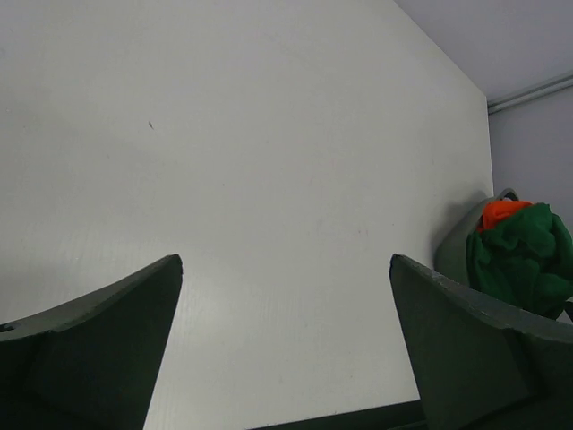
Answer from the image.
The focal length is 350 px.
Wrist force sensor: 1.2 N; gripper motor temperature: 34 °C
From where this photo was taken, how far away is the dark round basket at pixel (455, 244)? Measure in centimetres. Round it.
~60 centimetres.

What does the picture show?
A robot gripper's two fingers are over a mostly bare pale surface, with a round container of green and orange cloth at the right.

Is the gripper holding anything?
No, it's empty.

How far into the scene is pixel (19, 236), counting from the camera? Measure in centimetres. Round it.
~25 centimetres.

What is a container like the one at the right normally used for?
It is normally used for holding or storing things.

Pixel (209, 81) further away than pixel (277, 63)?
No.

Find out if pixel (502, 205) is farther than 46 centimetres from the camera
Yes.

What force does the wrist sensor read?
The wrist force sensor reads 1.2 N.

